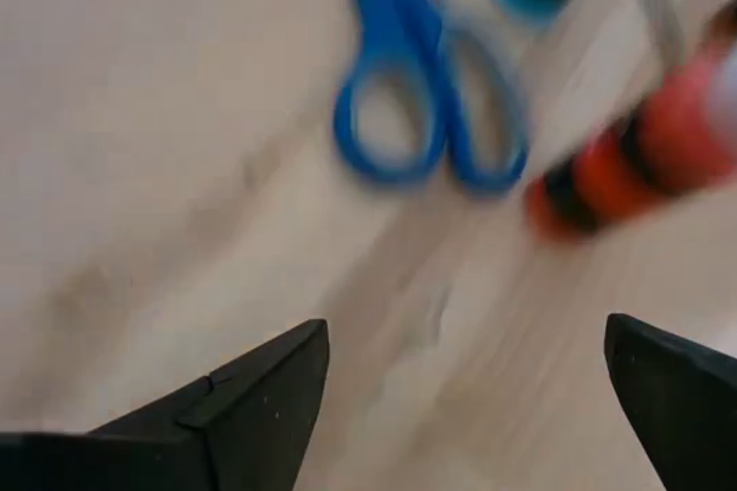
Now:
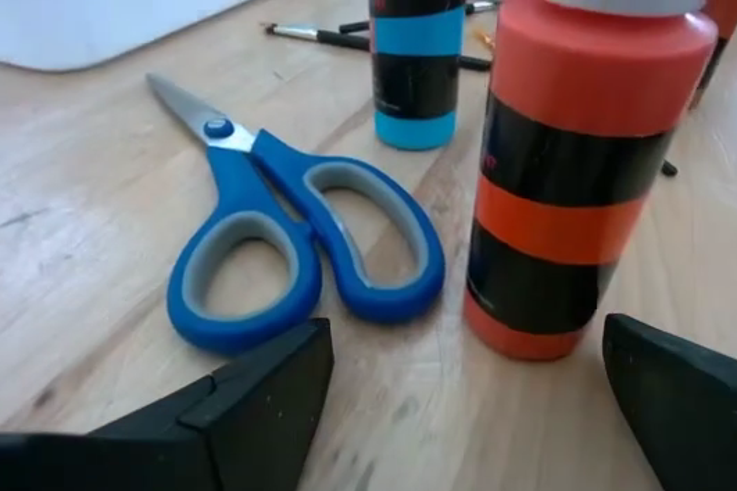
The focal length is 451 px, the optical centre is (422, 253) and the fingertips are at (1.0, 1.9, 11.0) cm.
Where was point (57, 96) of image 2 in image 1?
out of view
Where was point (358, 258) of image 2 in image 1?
[472, 140]
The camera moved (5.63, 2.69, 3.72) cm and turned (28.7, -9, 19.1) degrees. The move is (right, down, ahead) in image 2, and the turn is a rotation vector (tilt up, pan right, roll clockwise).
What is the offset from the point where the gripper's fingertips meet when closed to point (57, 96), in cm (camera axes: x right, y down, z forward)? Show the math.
Same point in image 1: out of view, so can't triangulate
Depth by eye ≈ 17.7 cm
Right of the camera ≈ -14.5 cm
Down from the camera ≈ -6.2 cm
From the fingertips = (right, down, depth) - fingertips = (-14.5, -6.2, 17.7) - (1.0, 1.9, 11.0) = (-15.5, -8.1, 6.7) cm
Would the fingertips close on that exact spot? no
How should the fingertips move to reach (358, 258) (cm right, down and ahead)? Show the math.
Same point in image 1: (472, 140)
Lens distortion: small
With the camera's turn undone = (472, 140) rotated by (-28.7, 9, -19.1) degrees = (543, 344)
Shift in x = 543 - 358 = 185 px
Pixels from centre = 543 - 422 = 121 px
Depth = (focal length × move right - pixels from centre × move ahead) / shift = (451 × 5.63 - 121 × 3.72) / 185 = (2539.13 - 450.12) / 185 = 2089.01 / 185 = 11.3 cm
Right of the camera = (x - centre x) × depth / focal length = (358 - 422) × 11.3 / 451 = -1.6 cm
Down from the camera = (y - centre y) × depth / focal length = (258 - 253) × 11.3 / 451 = 0.1 cm
From the fingertips = (right, down, depth) - fingertips = (-1.6, 0.1, 11.3) - (1.0, 1.9, 11.0) = (-2.6, -1.8, 0.3) cm
Would the fingertips close on that exact spot? maybe
